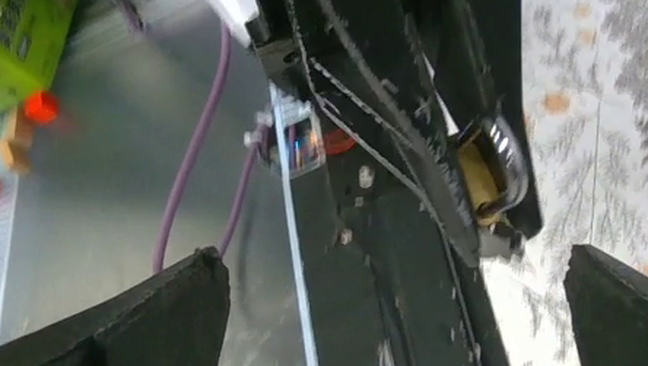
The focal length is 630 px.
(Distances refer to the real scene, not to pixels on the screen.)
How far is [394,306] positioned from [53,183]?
0.449 metres

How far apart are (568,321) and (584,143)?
0.461ft

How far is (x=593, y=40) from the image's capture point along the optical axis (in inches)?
19.95

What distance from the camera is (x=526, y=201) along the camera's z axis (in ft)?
0.583

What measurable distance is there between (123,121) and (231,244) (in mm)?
238

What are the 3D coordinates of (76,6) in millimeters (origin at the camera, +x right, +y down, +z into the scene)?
(-326, -235, 881)

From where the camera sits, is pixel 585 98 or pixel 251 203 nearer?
pixel 585 98

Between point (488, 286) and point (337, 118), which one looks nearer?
point (337, 118)

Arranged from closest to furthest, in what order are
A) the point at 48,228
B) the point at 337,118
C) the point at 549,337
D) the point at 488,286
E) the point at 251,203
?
the point at 337,118, the point at 549,337, the point at 488,286, the point at 251,203, the point at 48,228

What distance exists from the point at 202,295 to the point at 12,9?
76.5 cm

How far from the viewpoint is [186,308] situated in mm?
122

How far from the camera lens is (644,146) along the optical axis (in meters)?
0.448

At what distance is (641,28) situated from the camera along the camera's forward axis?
1.610ft

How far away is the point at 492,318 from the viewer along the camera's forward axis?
448 millimetres

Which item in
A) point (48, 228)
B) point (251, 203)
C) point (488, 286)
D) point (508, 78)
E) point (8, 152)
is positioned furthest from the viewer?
point (8, 152)

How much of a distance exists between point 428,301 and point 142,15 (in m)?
0.540

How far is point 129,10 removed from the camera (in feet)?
2.616

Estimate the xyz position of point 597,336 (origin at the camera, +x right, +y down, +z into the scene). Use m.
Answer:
(0.055, 0.031, 0.121)

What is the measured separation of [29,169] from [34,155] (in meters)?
0.019

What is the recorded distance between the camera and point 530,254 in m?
0.455

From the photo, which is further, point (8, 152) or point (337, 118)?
point (8, 152)

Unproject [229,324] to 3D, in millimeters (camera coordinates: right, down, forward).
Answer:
(-78, 120, 549)

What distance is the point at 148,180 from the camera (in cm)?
67.6
